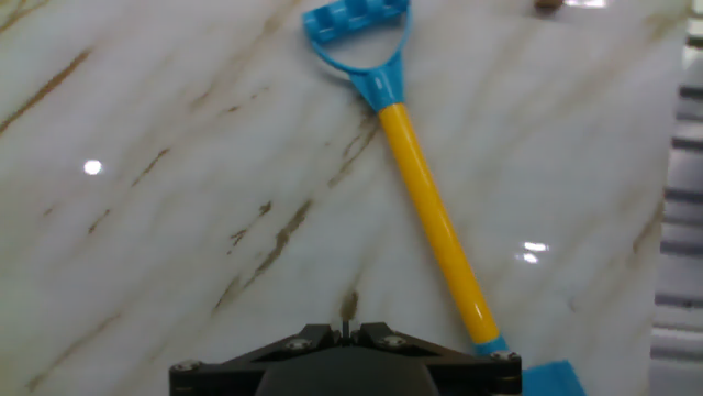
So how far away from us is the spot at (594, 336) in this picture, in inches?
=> roughly 13.9 inches
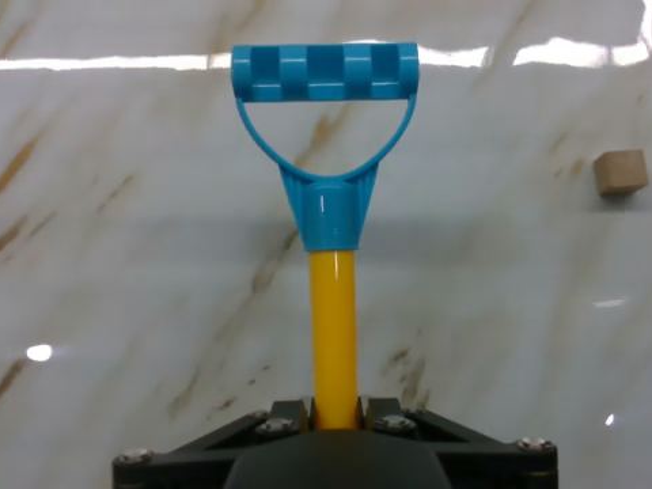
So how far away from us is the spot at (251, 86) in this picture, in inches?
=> roughly 6.6 inches
